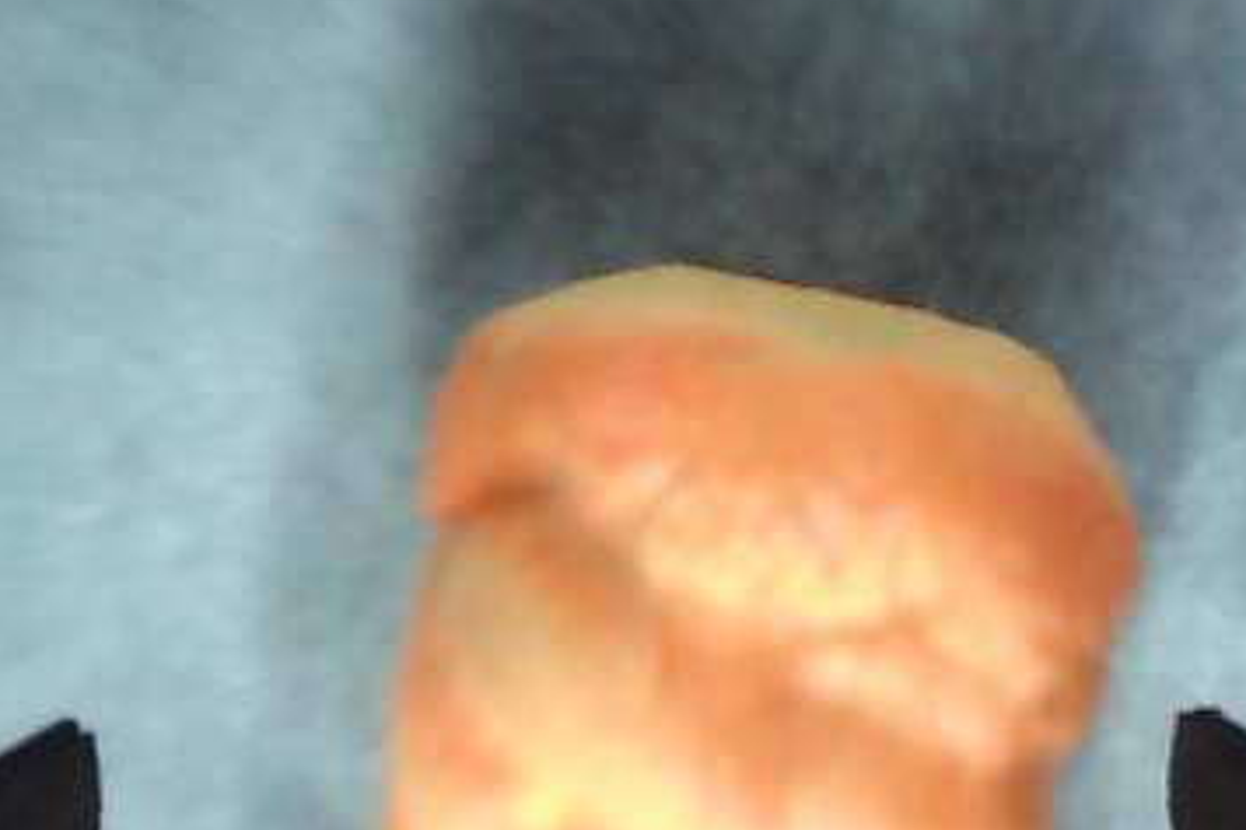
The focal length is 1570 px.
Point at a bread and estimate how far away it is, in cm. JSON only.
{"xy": [729, 744], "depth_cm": 10.4}
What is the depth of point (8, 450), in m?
0.169
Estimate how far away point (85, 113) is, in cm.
15.7
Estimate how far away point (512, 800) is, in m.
0.111
